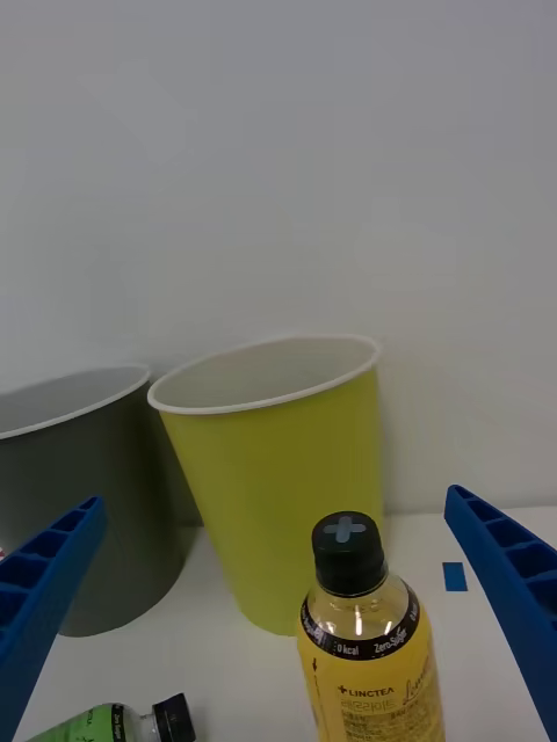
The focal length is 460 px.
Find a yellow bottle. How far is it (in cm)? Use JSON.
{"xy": [366, 653], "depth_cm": 18.5}
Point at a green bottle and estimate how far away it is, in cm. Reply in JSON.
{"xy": [173, 720], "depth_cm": 30.3}
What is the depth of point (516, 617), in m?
0.098
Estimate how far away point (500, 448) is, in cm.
48.9
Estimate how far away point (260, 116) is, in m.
0.416
